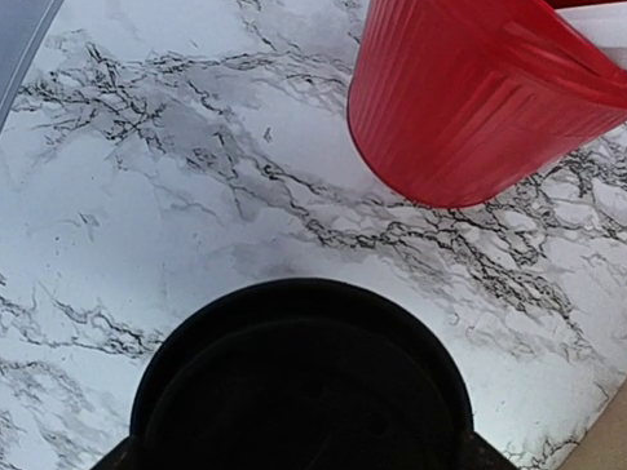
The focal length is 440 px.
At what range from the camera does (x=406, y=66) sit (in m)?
0.130

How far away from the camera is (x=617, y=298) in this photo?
21.6 centimetres

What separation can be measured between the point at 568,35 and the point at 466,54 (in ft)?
0.100

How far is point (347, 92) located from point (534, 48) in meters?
0.155

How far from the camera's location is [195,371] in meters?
0.093

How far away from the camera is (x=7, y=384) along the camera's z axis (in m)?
0.201

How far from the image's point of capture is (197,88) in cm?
23.0

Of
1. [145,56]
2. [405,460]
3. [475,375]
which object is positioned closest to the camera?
[405,460]

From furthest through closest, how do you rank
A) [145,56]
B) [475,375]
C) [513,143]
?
[145,56]
[475,375]
[513,143]

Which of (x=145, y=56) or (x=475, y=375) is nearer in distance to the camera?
(x=475, y=375)

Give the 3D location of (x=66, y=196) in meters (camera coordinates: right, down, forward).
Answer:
(-0.139, -0.022, 0.219)

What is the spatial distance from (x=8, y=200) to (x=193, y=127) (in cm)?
12.4

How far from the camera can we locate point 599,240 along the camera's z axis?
222 mm

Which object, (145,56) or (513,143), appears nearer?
(513,143)

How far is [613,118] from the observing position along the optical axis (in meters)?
0.099

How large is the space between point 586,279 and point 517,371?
0.221 feet

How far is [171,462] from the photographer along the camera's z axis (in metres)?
0.088

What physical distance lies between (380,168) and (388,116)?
47 mm

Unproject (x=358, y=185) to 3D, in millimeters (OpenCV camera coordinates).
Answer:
(23, -25, 223)

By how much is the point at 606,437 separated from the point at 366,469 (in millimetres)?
193

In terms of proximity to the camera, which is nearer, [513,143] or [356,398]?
[356,398]

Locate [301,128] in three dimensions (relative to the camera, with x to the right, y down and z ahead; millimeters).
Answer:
(-6, -56, 227)

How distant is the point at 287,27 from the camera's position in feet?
0.777
